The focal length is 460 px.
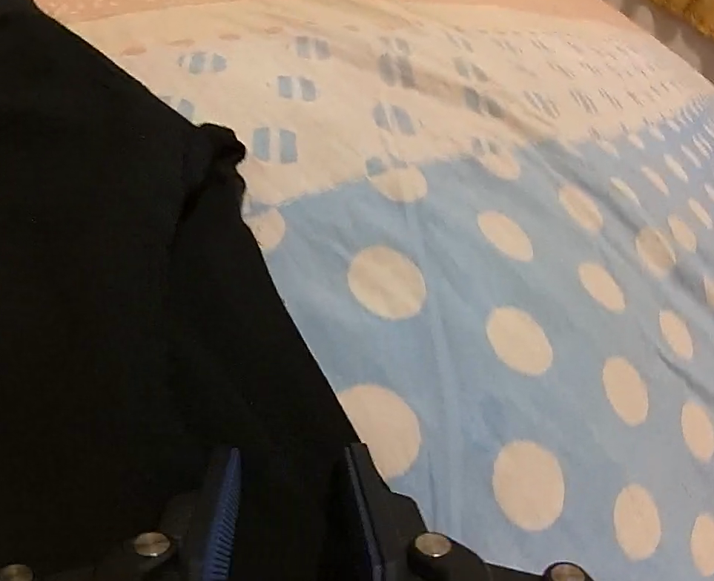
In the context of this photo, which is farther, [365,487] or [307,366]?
[307,366]

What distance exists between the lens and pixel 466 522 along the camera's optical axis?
11.4 cm

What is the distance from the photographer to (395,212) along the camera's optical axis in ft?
0.57

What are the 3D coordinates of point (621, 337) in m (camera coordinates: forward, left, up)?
(0.175, -0.118, -0.017)

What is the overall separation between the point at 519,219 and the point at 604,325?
6.0 centimetres

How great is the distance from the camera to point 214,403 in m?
0.11

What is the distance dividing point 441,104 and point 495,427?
18.1cm

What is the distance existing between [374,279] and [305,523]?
0.08 m

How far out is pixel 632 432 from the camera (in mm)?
148

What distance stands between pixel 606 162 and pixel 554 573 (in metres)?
0.28

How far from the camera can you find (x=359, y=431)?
0.401ft

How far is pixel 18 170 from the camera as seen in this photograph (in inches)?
5.30

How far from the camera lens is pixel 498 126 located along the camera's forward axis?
24.4cm

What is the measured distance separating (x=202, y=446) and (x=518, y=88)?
30.7cm

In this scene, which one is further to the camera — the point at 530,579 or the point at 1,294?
the point at 1,294

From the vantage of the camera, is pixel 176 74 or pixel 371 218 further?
pixel 176 74

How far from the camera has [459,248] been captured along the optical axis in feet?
0.57

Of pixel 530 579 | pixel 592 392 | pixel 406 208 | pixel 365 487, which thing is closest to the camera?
pixel 530 579

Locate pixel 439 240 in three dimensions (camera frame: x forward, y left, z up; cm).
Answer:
(17.3, -3.2, 2.0)

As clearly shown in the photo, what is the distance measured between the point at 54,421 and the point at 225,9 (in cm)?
29.0

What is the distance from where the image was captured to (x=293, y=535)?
98 millimetres

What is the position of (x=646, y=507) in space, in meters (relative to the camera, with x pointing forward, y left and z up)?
(0.131, -0.114, -0.076)

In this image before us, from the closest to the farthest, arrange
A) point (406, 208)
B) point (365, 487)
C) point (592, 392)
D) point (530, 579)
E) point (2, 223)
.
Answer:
point (530, 579) < point (365, 487) < point (2, 223) < point (592, 392) < point (406, 208)
